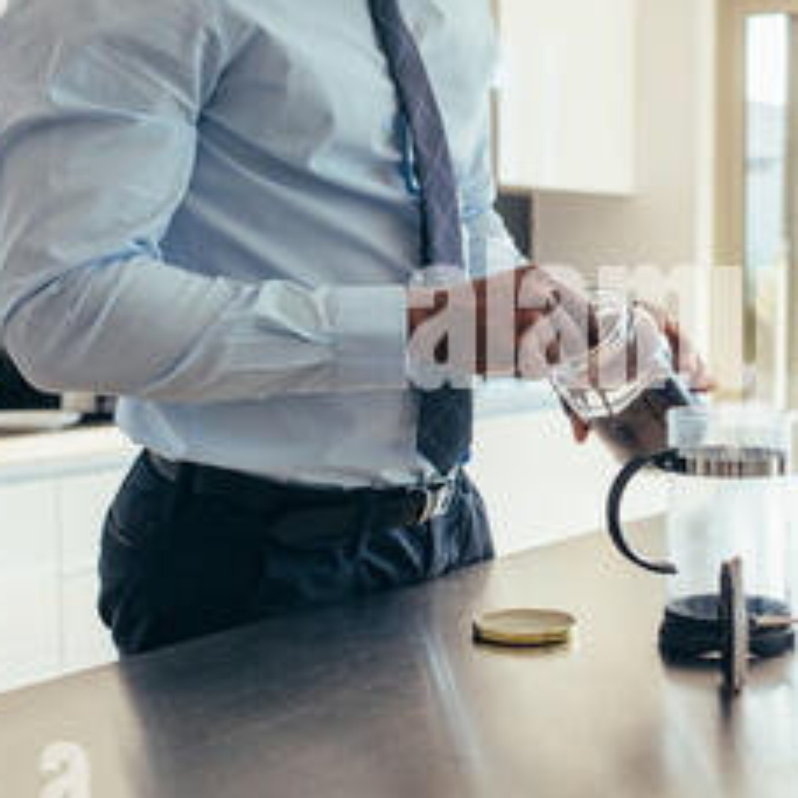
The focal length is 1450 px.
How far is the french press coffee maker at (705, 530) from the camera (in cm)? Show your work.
Edge pixels: (698, 404), (698, 667)
Actual span ≈ 19.0 cm
Span in pixels = 667 - 404 = 263 px
Distance = focal length * actual span / span in pixels = 1450 * 19.0 / 263 = 104.8 cm
